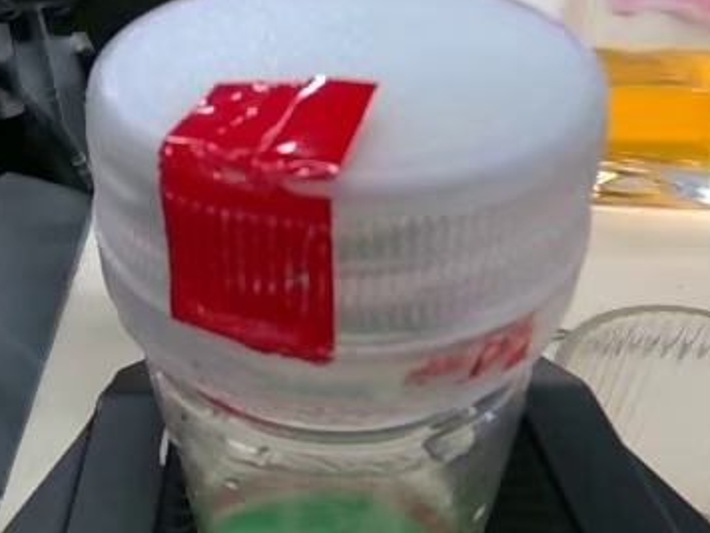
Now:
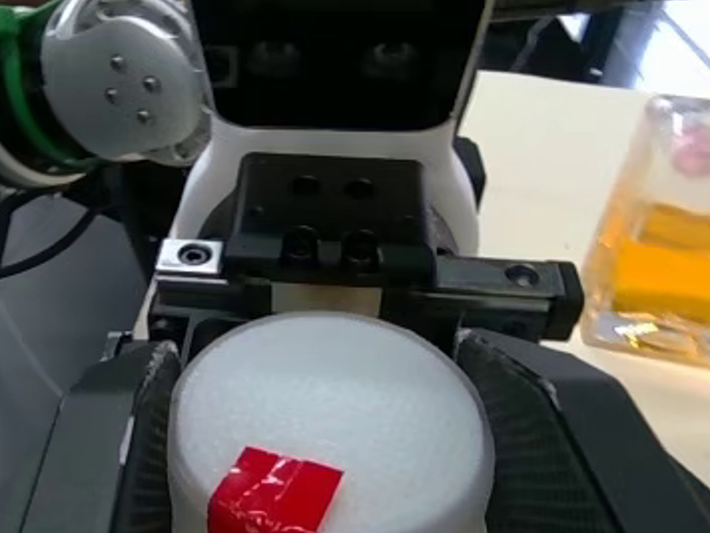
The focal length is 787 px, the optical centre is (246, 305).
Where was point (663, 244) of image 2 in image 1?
hidden
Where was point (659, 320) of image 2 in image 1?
[618, 166]
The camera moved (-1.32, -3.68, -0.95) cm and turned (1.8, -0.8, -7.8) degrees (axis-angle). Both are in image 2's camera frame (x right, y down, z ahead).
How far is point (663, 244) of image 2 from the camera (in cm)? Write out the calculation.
Same point in image 1: hidden, so can't triangulate
Depth by eye ≈ 36.5 cm
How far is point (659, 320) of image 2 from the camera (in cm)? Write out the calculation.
Same point in image 1: (618, 166)
Lens distortion: small
Without the rotation = (618, 166) rotated by (-1.8, 0.8, 7.8) degrees = (644, 243)
Disparity in y = 243 - 320 = -77 px
Pixels from centre = 243 - 305 = -62 px
Depth = (focal length * move down - pixels from centre * move ahead) / disparity = (787 * (-3.68) - (-62) * (-0.95)) / (-77) = (-2896.16 - 58.9) / (-77) = -2955.06 / (-77) = 38.4 cm
